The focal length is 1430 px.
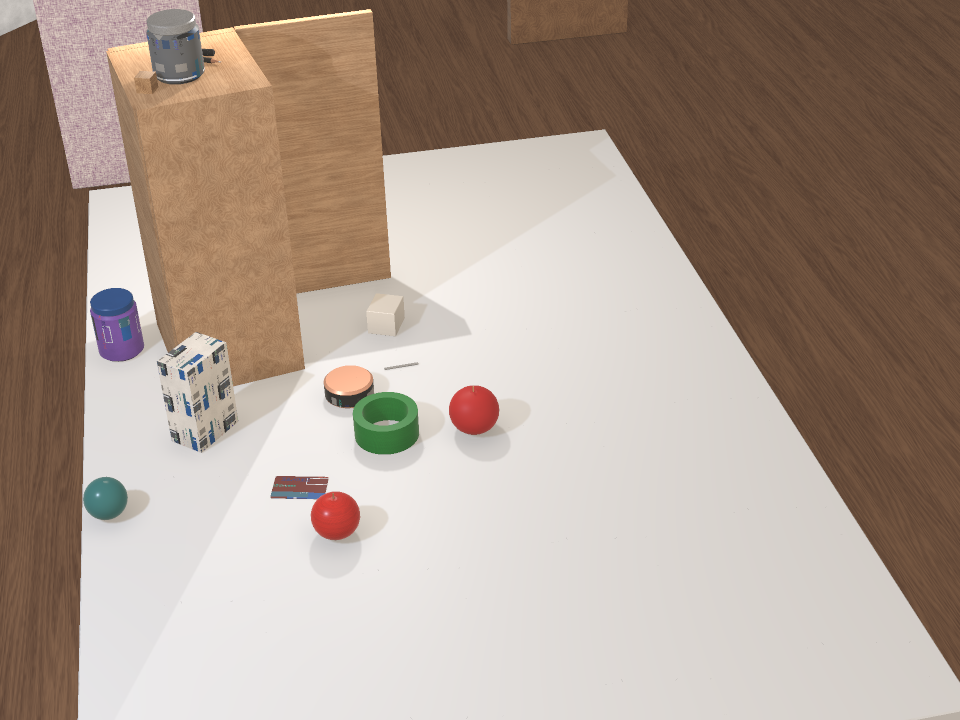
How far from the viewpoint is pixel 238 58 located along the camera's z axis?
230.8cm

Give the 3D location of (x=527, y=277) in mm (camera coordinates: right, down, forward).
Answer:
(92, -159, 2763)

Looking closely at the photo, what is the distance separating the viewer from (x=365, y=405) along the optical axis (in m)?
2.362

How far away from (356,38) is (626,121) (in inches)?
94.55

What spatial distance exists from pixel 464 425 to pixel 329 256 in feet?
1.792

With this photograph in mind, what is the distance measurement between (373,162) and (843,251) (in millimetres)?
1889

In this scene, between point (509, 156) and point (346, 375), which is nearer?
point (346, 375)

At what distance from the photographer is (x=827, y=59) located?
5.127 metres

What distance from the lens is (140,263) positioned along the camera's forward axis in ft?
9.315

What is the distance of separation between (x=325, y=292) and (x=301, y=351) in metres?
0.255

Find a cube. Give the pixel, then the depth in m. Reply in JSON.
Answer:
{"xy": [146, 82], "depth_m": 2.194}

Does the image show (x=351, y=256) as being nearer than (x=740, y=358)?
No

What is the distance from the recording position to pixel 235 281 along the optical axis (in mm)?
2383

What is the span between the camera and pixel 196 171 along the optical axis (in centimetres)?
224.8

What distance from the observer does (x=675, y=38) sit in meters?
5.313

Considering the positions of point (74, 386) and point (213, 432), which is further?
point (74, 386)

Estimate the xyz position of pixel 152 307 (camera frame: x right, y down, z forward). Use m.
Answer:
(-0.620, -0.099, 2.707)

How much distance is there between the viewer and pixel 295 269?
2.700 meters
